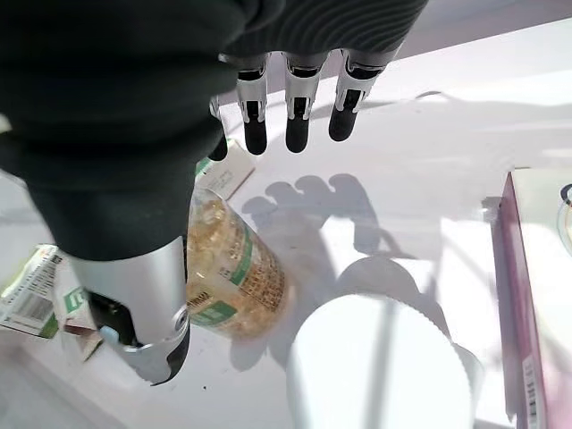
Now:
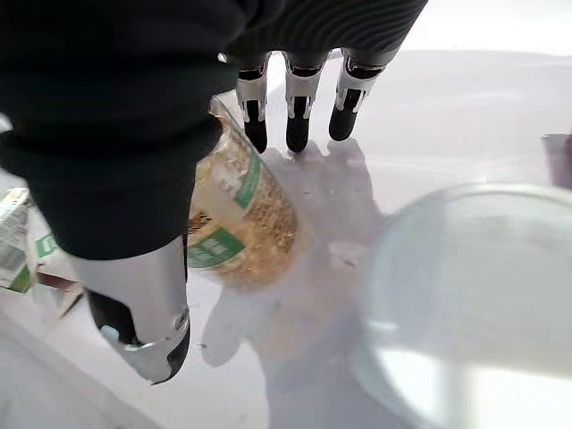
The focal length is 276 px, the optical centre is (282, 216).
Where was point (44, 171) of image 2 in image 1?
on the gripper
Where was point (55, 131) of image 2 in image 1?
on the gripper
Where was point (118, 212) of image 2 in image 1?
on the gripper
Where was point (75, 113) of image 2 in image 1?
on the gripper
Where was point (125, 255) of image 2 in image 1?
on the gripper
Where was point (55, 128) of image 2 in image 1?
on the gripper
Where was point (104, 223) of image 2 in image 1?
on the gripper
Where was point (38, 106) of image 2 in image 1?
on the gripper
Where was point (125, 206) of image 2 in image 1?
on the gripper
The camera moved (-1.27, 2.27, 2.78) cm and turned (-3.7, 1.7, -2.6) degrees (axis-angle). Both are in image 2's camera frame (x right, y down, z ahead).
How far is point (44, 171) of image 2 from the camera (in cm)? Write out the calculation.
Same point in image 1: it moves with the camera, so can't triangulate
Depth by eye ≈ 4.4 cm
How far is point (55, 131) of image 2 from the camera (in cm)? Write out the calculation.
Same point in image 1: it moves with the camera, so can't triangulate
Depth by eye ≈ 4.3 cm
